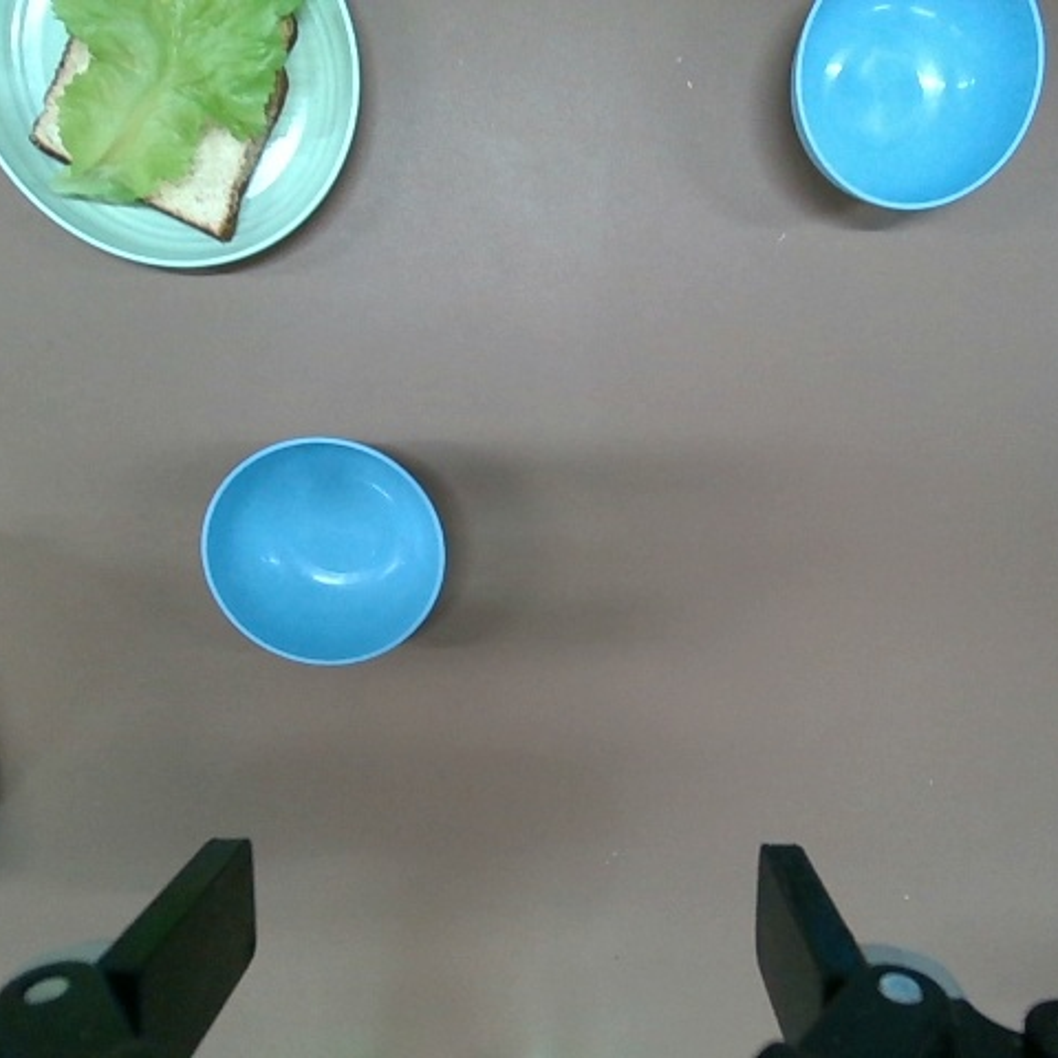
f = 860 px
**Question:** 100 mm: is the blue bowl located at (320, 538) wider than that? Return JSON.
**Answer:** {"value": true}

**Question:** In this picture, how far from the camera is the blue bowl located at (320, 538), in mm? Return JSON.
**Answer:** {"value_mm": 524}

